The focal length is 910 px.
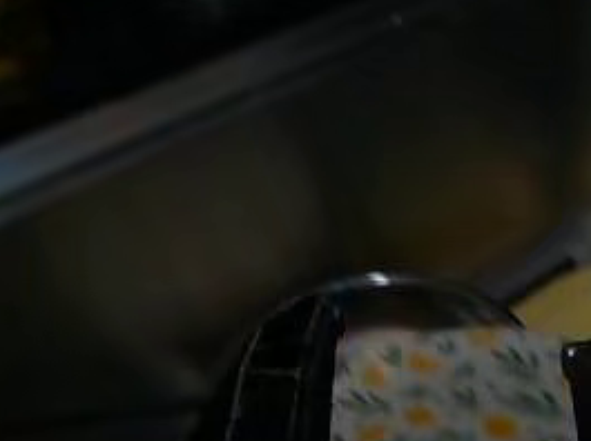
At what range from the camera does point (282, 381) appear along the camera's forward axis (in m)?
0.087

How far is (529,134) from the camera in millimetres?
531

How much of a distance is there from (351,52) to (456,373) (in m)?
0.175

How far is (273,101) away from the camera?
455 millimetres

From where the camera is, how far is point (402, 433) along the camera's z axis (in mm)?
432

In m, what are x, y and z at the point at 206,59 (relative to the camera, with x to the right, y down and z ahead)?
(-0.043, -0.080, 0.455)

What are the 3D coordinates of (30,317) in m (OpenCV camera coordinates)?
(-0.121, 0.044, 0.430)

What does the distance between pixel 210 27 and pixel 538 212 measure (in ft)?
0.788

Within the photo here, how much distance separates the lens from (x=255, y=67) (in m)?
0.461

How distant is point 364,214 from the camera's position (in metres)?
0.509

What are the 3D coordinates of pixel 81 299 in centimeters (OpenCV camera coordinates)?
(-10.0, 3.7, 44.1)

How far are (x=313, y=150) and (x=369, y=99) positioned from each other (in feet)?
0.133

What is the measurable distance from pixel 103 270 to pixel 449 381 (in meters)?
0.180

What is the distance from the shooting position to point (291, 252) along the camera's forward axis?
1.624 ft

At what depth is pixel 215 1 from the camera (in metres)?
0.476

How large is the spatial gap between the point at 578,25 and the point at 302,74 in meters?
0.168

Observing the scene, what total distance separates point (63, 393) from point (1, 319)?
1.99 inches

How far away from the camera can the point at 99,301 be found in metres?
0.446
